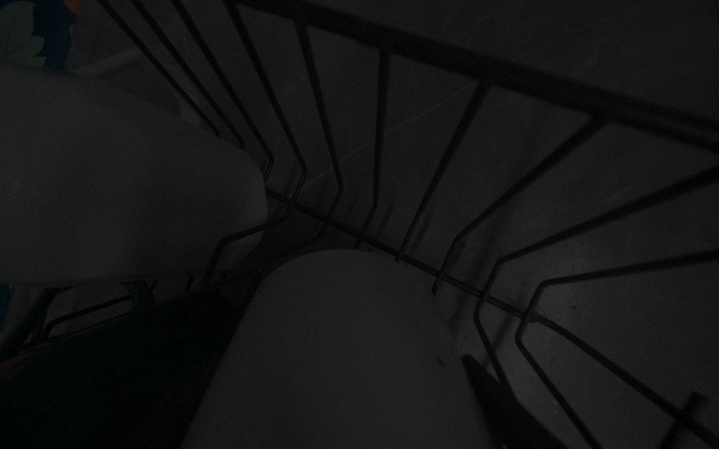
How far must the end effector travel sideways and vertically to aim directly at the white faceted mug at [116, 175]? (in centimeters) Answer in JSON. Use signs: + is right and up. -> {"right_cm": -8.4, "up_cm": 6.2}
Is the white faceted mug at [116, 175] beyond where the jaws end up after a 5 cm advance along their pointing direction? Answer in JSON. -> {"value": false}
